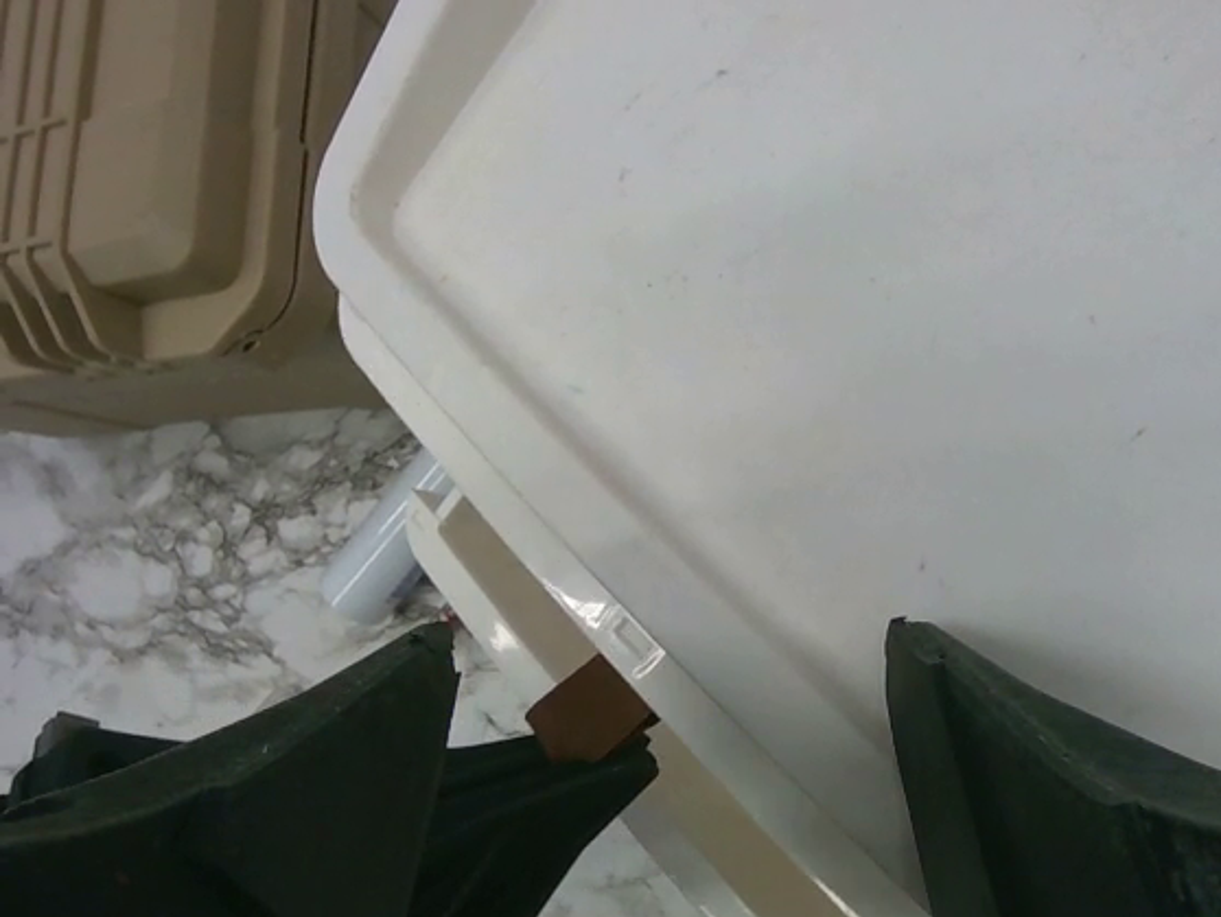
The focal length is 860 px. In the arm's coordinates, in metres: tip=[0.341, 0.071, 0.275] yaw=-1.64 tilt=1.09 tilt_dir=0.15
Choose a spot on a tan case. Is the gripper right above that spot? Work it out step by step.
Tan case: at (167, 125)
Spot straight below the gripper: (698, 645)
Offset right in the picture ~ -0.212 m
Offset up in the picture ~ 0.187 m
Picture right, in the arm's axes = (cos(yaw), sin(yaw)) = (cos(-1.64), sin(-1.64)) = (-0.069, -0.998)
Picture up, in the arm's axes = (-sin(yaw), cos(yaw)) = (0.998, -0.069)
Move = offset right * picture right + offset up * picture up = -0.212 * (-0.069, -0.998) + 0.187 * (0.998, -0.069) = (0.201, 0.199) m
Goal = tip + move = (0.341, 0.071) + (0.201, 0.199) = (0.542, 0.270) m
Length of the move = sqrt(0.201**2 + 0.199**2) = 0.283 m
Lined up (within 0.02 m)? 0.283 >= 0.02, so no
